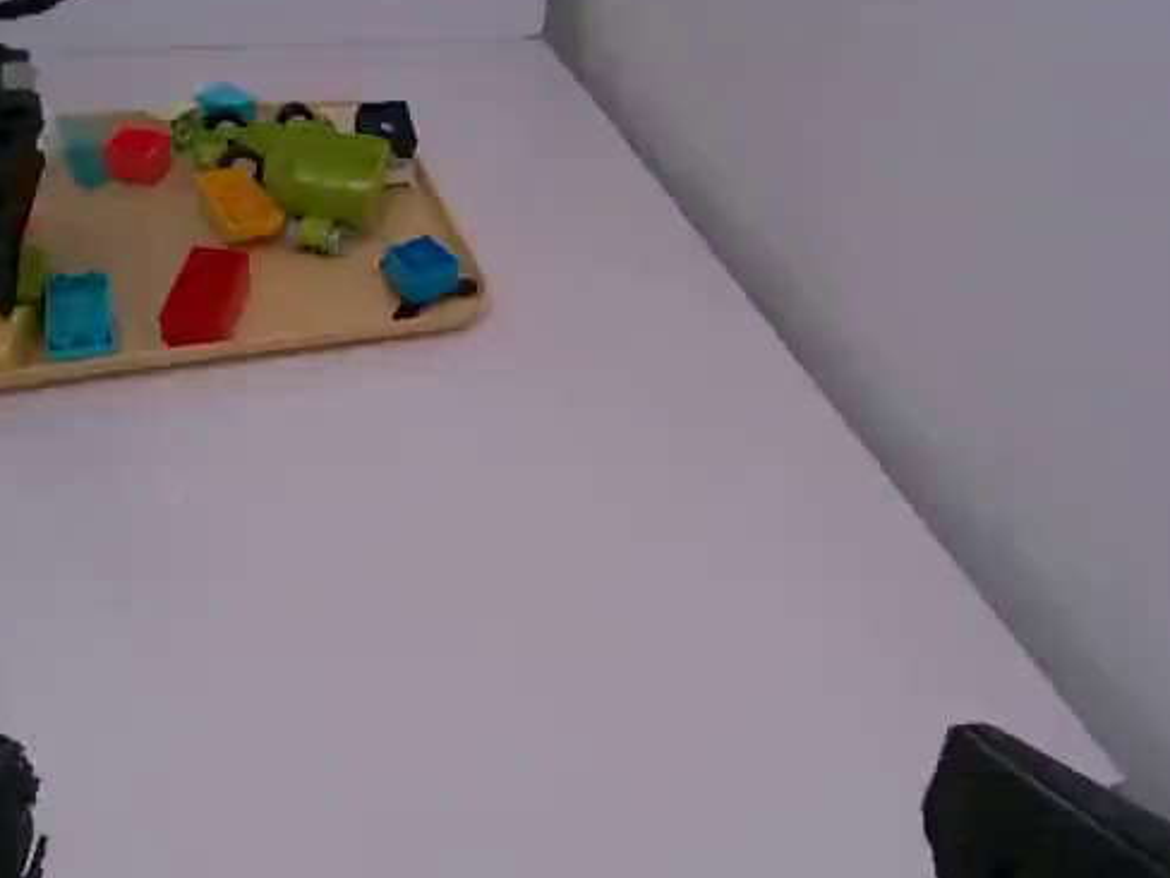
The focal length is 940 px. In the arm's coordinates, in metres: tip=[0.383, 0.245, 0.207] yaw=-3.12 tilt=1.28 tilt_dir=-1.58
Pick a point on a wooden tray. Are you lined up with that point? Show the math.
Wooden tray: pixel (288, 339)
Spot straight below the gripper: below the picture
Error right in the picture ≈ -0.082 m
Error up in the picture ≈ 0.357 m
Picture right, in the arm's axes = (cos(yaw), sin(yaw)) = (cos(-3.12), sin(-3.12)) = (-1.000, -0.022)
Picture up, in the arm's axes = (-sin(yaw), cos(yaw)) = (0.022, -1.000)
Move = error right × picture right + error up × picture up = -0.082 × (-1.000, -0.022) + 0.357 × (0.022, -1.000) = (0.090, -0.355) m
New position = tip + move = (0.383, 0.245) + (0.090, -0.355) = (0.473, -0.110) m
Distance to move = √(0.090² + (-0.355)²) = 0.366 m
Lined up (within 0.02 m)? 0.366 ≥ 0.02, so no
